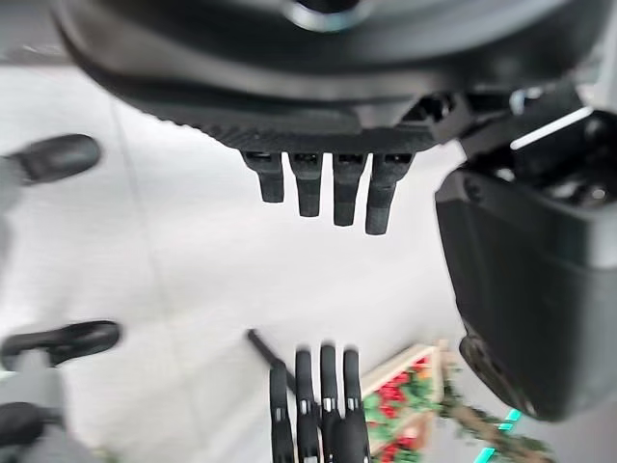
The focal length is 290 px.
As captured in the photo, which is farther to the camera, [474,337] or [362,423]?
[362,423]

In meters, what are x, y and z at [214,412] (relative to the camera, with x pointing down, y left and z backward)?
(0.432, 0.281, -0.745)

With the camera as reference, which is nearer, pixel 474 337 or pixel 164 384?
pixel 474 337

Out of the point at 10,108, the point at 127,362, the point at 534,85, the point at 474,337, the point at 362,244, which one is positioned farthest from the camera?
the point at 362,244

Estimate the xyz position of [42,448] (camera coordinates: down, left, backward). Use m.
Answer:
(0.215, 0.295, -0.296)

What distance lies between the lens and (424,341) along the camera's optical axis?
130.1 centimetres

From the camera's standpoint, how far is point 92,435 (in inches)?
23.22

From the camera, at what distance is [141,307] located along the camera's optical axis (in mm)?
588

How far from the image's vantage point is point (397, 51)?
45 millimetres

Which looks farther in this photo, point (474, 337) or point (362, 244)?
point (362, 244)

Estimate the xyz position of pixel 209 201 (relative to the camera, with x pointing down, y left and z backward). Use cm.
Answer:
(-8.6, 24.1, -61.2)

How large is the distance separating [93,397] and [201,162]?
51.3 cm

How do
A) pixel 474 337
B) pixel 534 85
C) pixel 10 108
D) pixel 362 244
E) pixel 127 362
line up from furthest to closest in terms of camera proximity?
pixel 362 244, pixel 127 362, pixel 10 108, pixel 474 337, pixel 534 85

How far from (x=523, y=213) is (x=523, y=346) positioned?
3.9 centimetres

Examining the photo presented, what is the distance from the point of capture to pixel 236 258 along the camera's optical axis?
67.6cm

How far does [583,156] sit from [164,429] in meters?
0.876

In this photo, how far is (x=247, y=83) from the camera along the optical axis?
4.9 centimetres

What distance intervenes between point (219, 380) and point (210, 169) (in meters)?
0.510

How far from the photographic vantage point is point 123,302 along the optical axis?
0.568 metres

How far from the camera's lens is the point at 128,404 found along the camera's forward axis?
24.31 inches

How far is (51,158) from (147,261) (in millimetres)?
222

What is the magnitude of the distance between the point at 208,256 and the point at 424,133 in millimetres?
634

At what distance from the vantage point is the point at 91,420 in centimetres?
58.3
